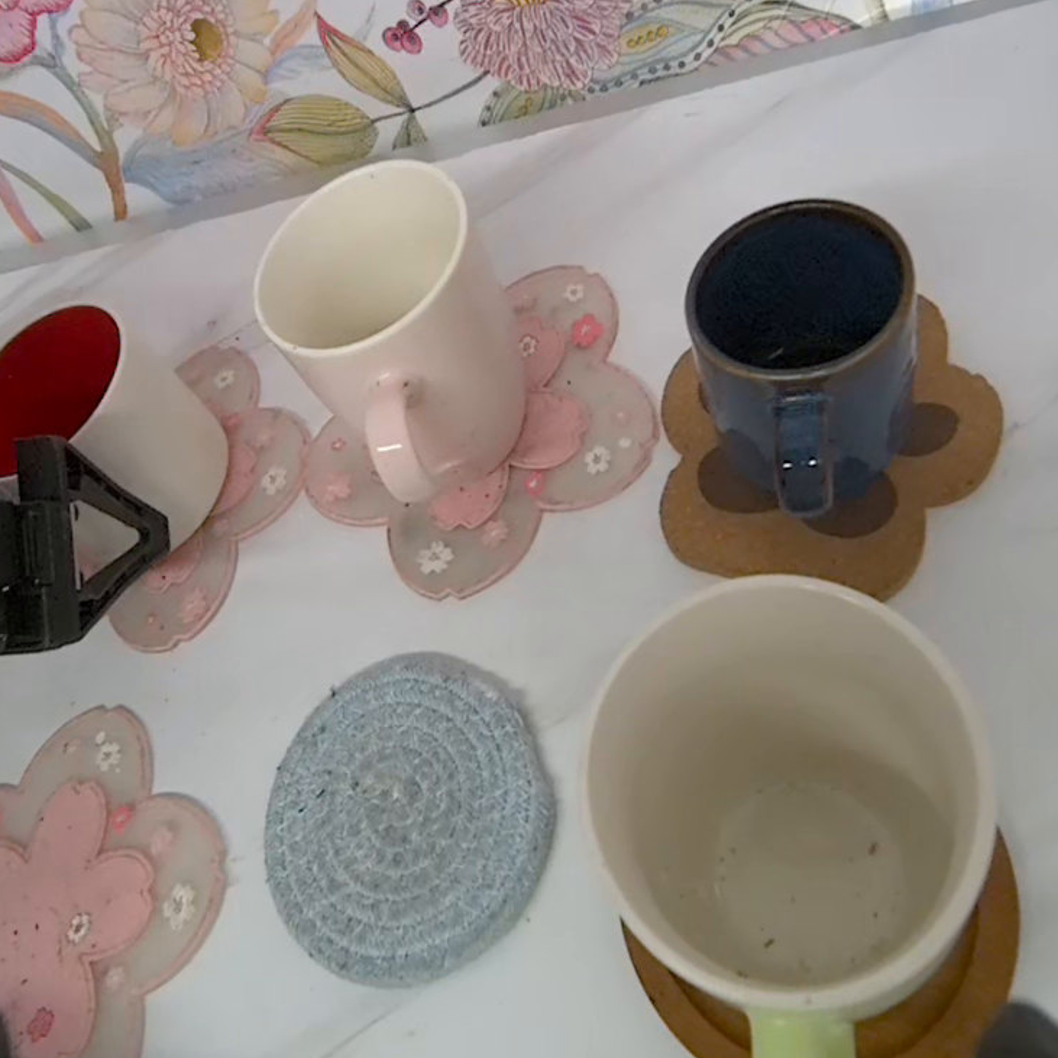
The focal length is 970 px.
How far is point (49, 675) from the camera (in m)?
0.437
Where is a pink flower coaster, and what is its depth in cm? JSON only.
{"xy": [251, 465], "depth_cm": 45.1}
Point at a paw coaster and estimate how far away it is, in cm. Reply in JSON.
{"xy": [942, 445], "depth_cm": 33.0}
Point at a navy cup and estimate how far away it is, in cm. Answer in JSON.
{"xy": [796, 332], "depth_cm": 32.4}
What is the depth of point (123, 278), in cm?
56.2
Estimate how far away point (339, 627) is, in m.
0.392
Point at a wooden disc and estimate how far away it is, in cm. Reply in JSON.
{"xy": [955, 1006], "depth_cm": 25.3}
